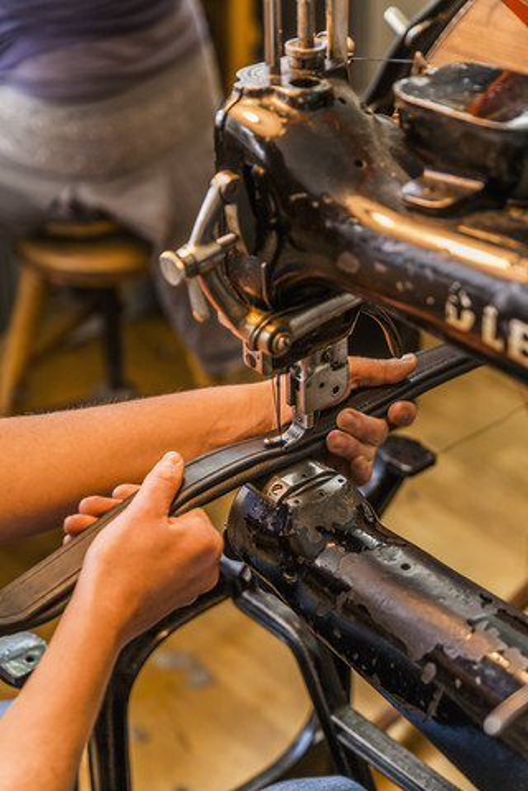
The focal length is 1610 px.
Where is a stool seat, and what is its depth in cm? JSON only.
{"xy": [86, 254], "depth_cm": 375.8}
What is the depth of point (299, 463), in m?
1.957
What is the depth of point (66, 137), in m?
3.610
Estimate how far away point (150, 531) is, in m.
1.845
